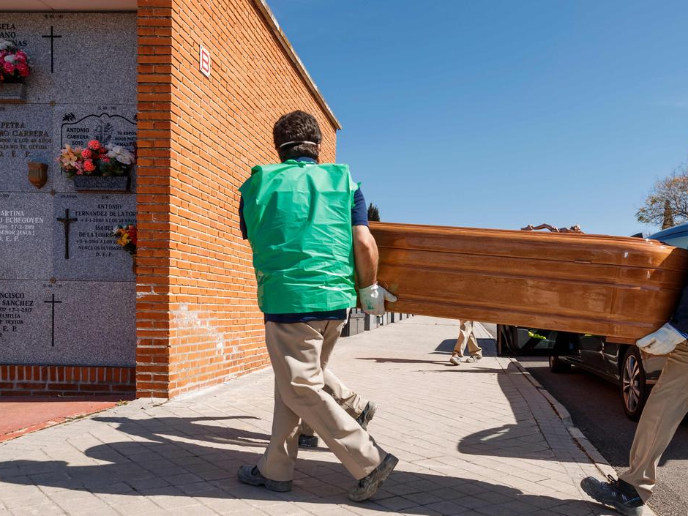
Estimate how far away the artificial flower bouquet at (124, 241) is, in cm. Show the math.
Edge pixels: (132, 223), (132, 255)
Physical size ~ 31.0 cm
Size in pixels = 255 - 223 = 32 px
Focal length ~ 610 px
Distance = focal length * physical size / size in pixels = 610 * 31.0 / 32 = 590.9 cm
